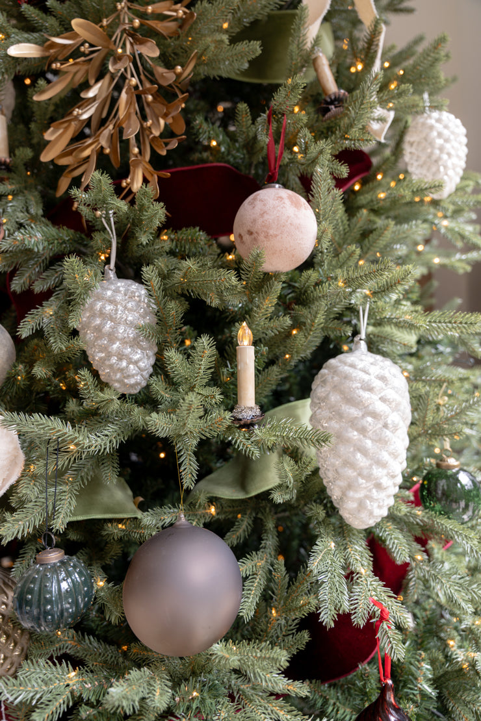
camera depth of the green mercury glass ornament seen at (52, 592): 46.7 cm
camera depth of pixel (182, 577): 44.3 cm
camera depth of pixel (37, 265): 58.6 cm
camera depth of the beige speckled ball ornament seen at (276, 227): 51.3 cm
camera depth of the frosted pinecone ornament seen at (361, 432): 52.1 cm
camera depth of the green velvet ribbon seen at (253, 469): 55.8 cm
